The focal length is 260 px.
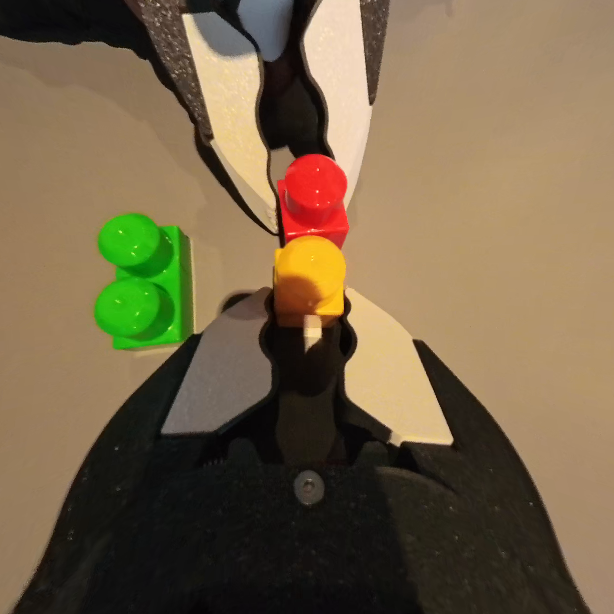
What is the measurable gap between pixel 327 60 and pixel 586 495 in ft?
0.826

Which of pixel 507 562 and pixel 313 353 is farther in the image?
pixel 313 353

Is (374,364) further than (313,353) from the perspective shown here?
No

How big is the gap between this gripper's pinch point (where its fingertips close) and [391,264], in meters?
0.059

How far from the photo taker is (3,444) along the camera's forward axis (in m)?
0.126

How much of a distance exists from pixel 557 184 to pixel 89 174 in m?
0.317

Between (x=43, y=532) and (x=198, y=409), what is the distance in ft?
0.436

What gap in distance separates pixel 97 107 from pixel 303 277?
8.08 inches

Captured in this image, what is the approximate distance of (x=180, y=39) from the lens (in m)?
0.103

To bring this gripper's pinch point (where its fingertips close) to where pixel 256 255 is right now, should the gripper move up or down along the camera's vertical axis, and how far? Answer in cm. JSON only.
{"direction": "up", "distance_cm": 2.1}

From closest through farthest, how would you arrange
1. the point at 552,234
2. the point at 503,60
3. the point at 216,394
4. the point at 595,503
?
1. the point at 216,394
2. the point at 595,503
3. the point at 552,234
4. the point at 503,60

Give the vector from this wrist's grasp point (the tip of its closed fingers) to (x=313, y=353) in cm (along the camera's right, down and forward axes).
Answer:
(0.4, 3.7, 0.3)

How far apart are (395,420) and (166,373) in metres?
0.065

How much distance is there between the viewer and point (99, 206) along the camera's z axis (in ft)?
0.523

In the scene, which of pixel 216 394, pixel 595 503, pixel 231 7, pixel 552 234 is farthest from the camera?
pixel 552 234

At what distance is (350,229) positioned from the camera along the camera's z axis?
166mm

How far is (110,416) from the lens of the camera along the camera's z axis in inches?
5.22

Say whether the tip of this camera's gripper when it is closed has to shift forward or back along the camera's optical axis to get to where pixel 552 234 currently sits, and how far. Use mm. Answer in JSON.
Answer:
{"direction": "forward", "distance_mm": 30}

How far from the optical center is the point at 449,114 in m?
0.193

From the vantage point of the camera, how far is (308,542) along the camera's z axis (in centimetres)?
4.2

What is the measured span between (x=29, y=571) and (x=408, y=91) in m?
0.356

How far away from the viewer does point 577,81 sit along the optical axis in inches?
8.19

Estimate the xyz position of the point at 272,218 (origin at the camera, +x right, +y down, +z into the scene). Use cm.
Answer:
(-2.0, -5.1, 14.7)

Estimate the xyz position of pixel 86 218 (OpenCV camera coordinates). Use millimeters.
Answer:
(-134, -54, 157)

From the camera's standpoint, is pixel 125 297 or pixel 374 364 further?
pixel 125 297

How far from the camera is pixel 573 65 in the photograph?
0.212m

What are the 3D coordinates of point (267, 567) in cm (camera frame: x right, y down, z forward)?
(-0.6, 4.0, 4.0)
